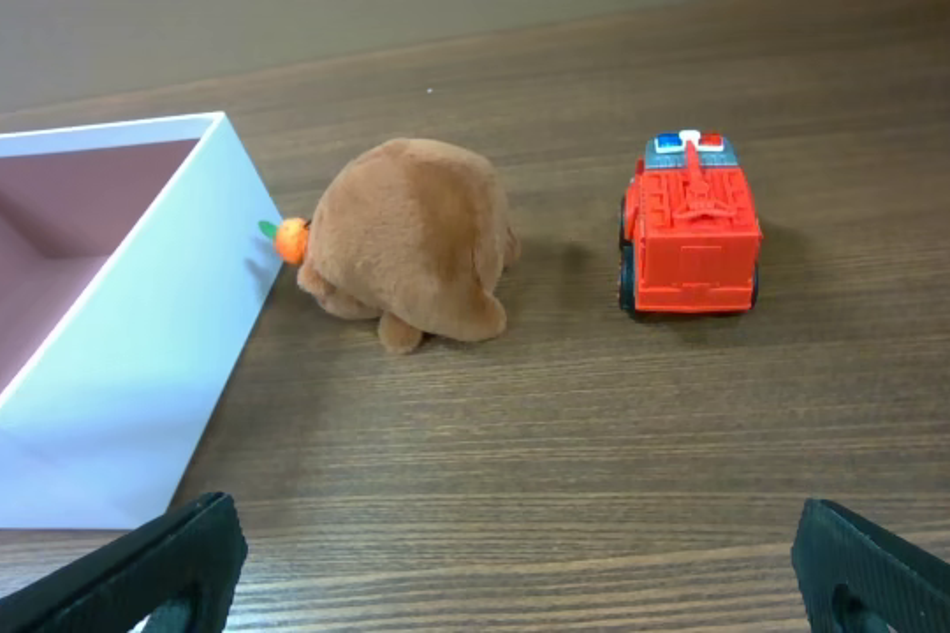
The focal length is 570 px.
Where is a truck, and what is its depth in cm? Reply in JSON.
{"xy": [692, 236], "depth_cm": 23.0}
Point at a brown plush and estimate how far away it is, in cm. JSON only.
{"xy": [410, 254], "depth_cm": 25.5}
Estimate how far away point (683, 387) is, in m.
0.259
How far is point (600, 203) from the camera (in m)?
0.355
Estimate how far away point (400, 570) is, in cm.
22.0
